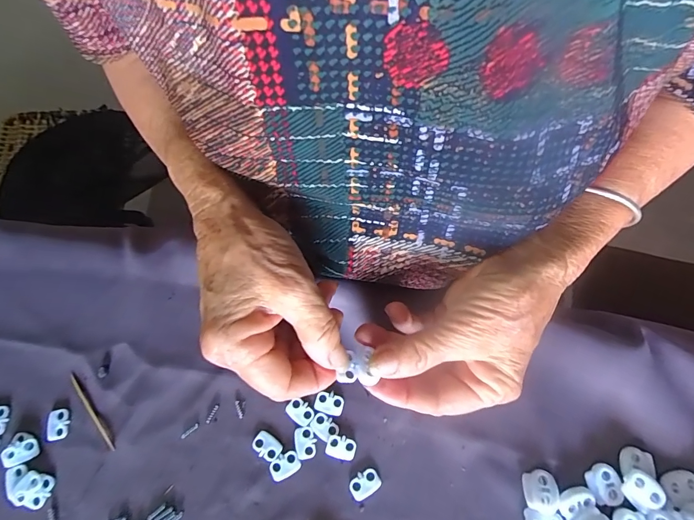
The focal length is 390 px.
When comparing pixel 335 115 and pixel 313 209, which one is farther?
pixel 313 209

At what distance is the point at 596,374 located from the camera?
0.256 m

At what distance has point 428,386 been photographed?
0.222 meters

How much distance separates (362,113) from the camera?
177mm

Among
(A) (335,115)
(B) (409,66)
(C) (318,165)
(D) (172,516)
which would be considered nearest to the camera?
(B) (409,66)

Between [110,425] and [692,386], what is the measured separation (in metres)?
0.384

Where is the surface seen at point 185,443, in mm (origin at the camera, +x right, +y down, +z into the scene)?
(-104, 119, 248)

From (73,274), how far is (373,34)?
278mm

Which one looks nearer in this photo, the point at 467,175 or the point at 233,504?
the point at 467,175

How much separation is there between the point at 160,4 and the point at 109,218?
524mm

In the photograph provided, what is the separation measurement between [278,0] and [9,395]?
298 millimetres

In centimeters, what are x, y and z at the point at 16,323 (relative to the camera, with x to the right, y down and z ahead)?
(-23.7, 4.5, 27.7)

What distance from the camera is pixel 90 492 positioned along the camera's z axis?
0.238 metres

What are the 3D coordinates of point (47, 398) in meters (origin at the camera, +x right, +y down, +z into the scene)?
(-0.200, 0.092, 0.258)

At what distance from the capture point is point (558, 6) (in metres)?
0.133

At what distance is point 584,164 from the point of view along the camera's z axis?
0.196 metres

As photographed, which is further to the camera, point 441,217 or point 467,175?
point 441,217

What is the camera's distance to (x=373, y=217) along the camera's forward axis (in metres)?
0.234

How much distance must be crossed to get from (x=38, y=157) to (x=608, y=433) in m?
0.841

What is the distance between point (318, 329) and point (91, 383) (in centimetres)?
17.8

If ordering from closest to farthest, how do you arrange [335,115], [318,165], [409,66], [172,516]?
[409,66] < [335,115] < [318,165] < [172,516]

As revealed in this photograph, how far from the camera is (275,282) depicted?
0.621 feet

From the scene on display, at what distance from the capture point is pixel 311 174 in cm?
20.9
